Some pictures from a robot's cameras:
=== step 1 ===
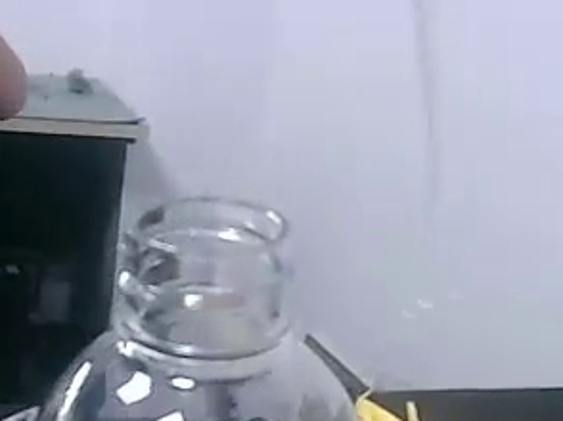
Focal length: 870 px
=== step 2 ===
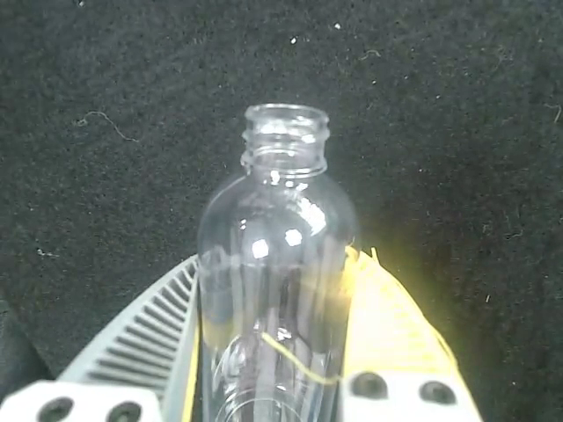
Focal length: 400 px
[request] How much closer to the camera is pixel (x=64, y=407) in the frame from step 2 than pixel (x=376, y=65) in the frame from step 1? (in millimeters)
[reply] 1140 millimetres
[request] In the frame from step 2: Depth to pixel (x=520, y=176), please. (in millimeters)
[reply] around 145 millimetres
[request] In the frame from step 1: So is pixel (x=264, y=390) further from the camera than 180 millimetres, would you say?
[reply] no
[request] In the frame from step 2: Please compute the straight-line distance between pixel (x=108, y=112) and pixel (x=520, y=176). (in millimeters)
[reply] around 150 millimetres
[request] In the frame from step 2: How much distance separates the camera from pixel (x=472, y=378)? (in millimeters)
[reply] around 168 millimetres
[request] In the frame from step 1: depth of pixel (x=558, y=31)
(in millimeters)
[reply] around 947 millimetres
